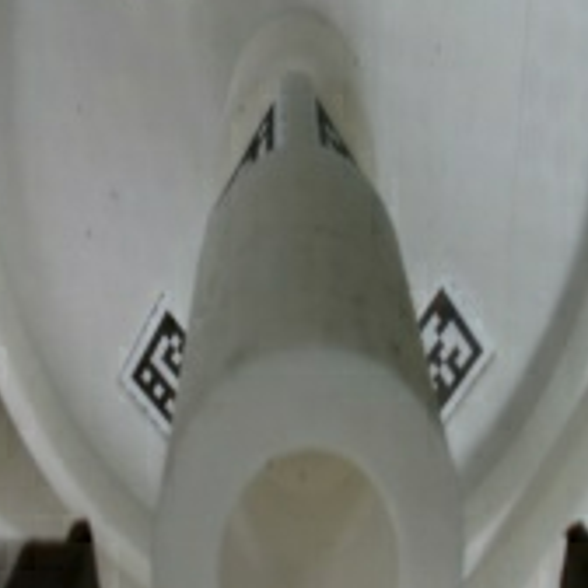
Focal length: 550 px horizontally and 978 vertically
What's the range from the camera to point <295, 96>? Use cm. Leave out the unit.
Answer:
11.9
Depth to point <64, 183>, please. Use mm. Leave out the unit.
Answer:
170
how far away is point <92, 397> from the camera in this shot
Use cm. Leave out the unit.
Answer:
19.1
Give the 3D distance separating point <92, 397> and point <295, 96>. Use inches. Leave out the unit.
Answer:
4.3
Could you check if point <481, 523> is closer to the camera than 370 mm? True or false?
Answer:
True
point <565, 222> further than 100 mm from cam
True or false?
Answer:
True
